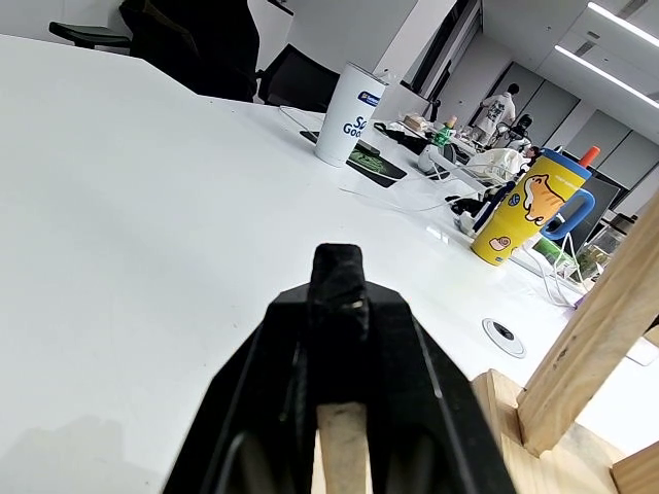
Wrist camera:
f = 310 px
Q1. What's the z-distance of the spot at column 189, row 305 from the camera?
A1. about 208 millimetres

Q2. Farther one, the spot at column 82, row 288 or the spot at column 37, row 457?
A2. the spot at column 82, row 288

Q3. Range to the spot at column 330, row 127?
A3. about 594 millimetres

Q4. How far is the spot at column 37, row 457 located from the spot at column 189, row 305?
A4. about 103 millimetres

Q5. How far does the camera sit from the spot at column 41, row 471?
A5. about 118 millimetres

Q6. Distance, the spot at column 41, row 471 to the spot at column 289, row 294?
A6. about 129 millimetres

